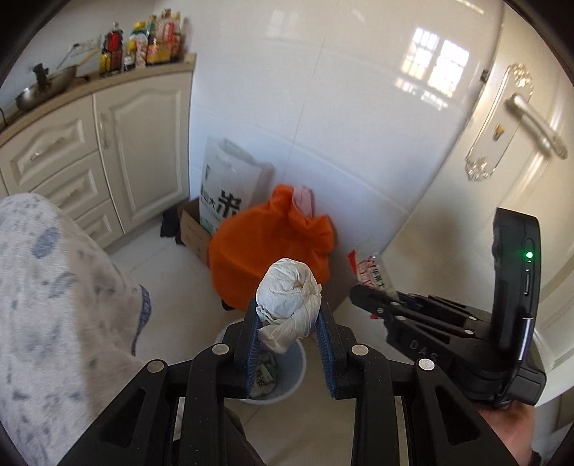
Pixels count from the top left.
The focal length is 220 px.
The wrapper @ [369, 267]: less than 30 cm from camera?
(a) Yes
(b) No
a
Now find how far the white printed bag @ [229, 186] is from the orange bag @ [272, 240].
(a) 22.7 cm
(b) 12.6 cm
a
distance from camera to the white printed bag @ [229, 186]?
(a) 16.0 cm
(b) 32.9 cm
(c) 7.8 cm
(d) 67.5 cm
d
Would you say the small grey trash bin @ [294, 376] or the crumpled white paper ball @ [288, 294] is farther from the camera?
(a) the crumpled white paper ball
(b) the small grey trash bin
b
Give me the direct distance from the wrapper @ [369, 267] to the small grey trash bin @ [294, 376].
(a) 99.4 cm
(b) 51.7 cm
b
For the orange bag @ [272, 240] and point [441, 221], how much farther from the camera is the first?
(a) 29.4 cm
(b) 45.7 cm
a
